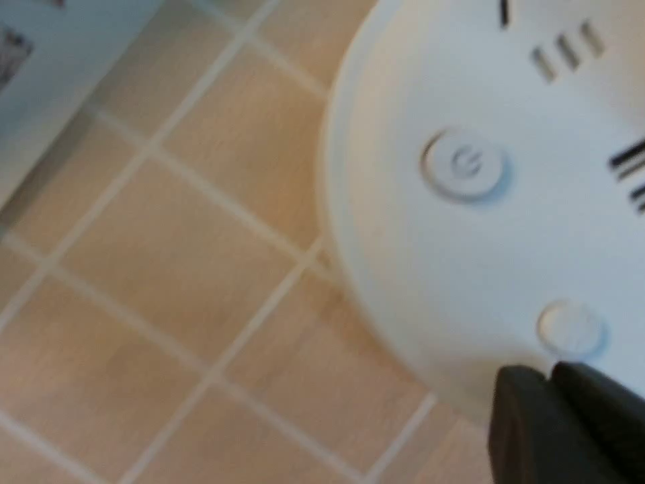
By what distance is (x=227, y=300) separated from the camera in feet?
0.499

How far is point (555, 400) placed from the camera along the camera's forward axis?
0.342ft

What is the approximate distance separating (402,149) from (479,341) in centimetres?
4.3

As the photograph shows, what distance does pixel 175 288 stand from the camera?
0.151 m

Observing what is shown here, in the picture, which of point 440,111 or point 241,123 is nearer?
point 440,111

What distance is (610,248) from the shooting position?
12.9cm

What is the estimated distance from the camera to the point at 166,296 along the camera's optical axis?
15.1 centimetres

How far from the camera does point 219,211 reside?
5.97 inches

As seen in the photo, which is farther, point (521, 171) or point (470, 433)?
point (470, 433)

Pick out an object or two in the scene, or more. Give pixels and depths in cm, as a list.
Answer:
- plain round button [568,328]: 12.8 cm

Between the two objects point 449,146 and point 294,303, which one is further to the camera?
point 294,303

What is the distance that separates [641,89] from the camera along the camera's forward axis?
0.130 m

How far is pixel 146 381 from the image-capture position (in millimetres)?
150

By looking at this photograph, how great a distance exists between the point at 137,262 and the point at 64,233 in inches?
0.74

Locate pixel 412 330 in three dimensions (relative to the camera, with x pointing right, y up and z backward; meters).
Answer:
(0.019, -0.019, -0.128)

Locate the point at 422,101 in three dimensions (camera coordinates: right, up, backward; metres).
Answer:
(0.020, 0.029, -0.125)

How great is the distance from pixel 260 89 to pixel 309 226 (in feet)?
0.120

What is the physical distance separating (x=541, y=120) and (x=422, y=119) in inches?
0.99
